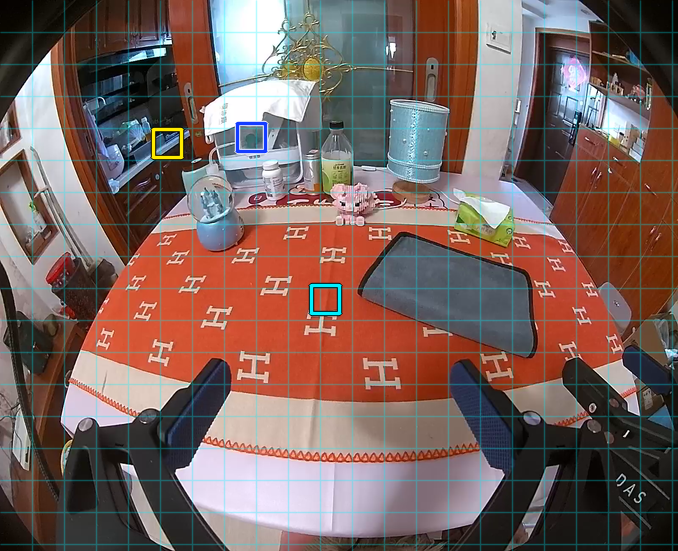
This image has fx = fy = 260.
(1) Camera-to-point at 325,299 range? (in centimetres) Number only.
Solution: 41.2
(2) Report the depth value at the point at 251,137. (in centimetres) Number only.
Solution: 60.6
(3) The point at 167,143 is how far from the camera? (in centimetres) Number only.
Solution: 137.2
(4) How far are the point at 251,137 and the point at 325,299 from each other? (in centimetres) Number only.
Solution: 52.1
